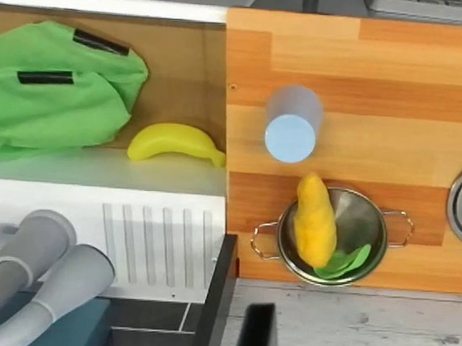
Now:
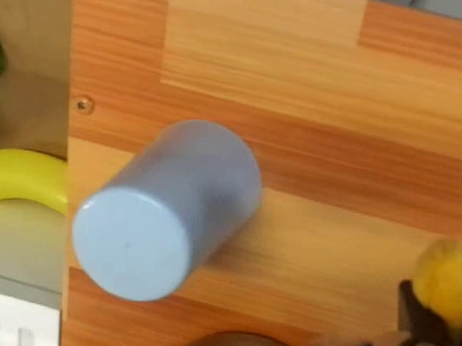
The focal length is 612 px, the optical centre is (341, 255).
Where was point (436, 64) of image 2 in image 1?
[394, 41]
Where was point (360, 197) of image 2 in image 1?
[369, 107]
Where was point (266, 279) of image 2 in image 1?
[329, 158]
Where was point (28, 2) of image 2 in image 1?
[163, 39]
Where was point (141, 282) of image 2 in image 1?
[293, 154]
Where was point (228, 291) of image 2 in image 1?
[310, 168]
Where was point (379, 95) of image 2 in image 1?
[371, 59]
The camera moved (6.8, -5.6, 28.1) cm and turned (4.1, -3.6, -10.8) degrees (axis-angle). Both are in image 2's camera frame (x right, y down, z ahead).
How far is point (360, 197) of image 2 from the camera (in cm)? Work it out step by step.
Match in image 1: (369, 107)
Lens distortion: small
Without the rotation = (369, 107) rotated by (-4.1, 3.6, 10.8) degrees = (430, 163)
Parallax in x = 430 - 360 = 70 px
Pixels from centre = 430 - 341 = 89 px
Depth = (focal length × move right - pixels from centre × move ahead) / parallax = (612 × 6.8 - 89 × 28.1) / 70 = (4161.6 - 2500.9) / 70 = 1660.7 / 70 = 23.7 cm
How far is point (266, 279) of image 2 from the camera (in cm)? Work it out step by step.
Match in image 1: (329, 158)
Lens distortion: small
Without the rotation = (329, 158) rotated by (-4.1, 3.6, 10.8) degrees = (381, 205)
Parallax in x = 381 - 266 = 115 px
Pixels from centre = 381 - 341 = 40 px
Depth = (focal length × move right - pixels from centre × move ahead) / parallax = (612 × 6.8 - 40 × 28.1) / 115 = (4161.6 - 1124) / 115 = 3037.6 / 115 = 26.4 cm
